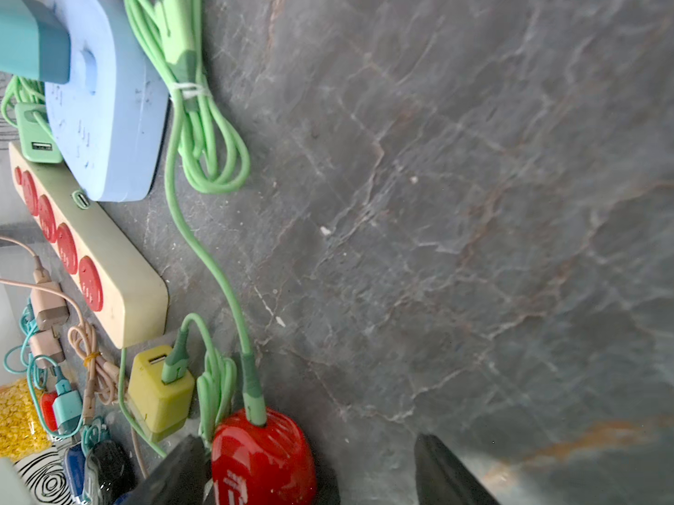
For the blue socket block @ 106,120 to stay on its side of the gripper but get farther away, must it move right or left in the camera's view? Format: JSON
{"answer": "left"}
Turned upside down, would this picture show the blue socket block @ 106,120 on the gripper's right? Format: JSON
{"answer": "yes"}
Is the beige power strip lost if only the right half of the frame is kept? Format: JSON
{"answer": "yes"}
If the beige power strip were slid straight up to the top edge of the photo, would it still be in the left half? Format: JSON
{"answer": "yes"}
